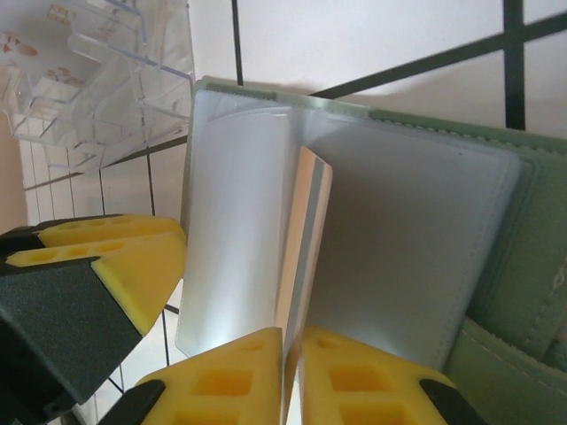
Q1. Estimate depth: the open holder at (509, 354). (in m)
A1. 0.079 m

Q2. Q: distance between the open holder at (509, 354) and the point at (186, 162), in m?
A2. 0.158 m

Q3. What distance is the point at (387, 322) from the camera at, in m?
A3. 0.099 m

Q4. What's the depth of the point at (97, 204) in this frame, in m?
A4. 0.305 m

Q5. Hey, which is nearer the camera, the point at (405, 243) or the point at (186, 162)?
A5. the point at (405, 243)

Q6. What's the length of the vector from the point at (405, 243) to the point at (96, 200), in m?
A6. 0.293 m

